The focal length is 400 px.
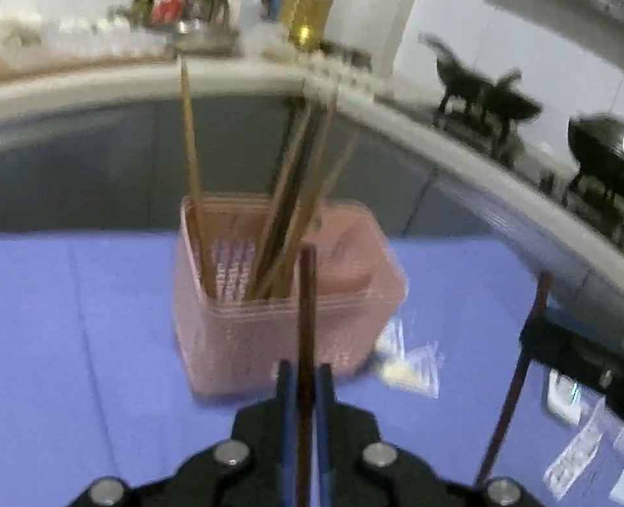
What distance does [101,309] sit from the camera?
12.58 inches

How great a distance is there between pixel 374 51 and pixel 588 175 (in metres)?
0.79

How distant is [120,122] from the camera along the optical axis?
1.952 feet

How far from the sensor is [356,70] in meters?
1.05

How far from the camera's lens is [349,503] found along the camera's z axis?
0.214 ft

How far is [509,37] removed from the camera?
3.309 ft

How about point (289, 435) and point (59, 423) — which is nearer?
point (289, 435)

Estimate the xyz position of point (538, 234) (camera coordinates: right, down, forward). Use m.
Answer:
(0.431, -0.043, 0.675)

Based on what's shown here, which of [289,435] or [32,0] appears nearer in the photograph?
[289,435]

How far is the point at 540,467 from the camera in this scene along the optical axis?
32.8cm

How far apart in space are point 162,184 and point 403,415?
2.074 ft

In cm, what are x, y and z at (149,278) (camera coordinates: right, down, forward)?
(-16.0, 2.3, 37.3)

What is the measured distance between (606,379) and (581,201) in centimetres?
84.5

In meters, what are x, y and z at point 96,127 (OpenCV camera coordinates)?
(-0.349, -0.211, 0.563)

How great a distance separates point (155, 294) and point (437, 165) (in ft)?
2.02

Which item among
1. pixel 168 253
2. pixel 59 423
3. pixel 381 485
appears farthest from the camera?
pixel 168 253

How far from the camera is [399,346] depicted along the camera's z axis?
1.336 ft

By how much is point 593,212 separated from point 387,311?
0.74 meters

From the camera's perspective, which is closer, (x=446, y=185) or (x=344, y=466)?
(x=344, y=466)

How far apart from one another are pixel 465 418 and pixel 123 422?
31.2 cm

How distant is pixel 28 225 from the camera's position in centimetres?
54.4

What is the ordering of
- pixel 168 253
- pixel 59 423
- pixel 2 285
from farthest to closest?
pixel 168 253 > pixel 2 285 > pixel 59 423

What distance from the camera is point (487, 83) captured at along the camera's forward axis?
0.78 metres
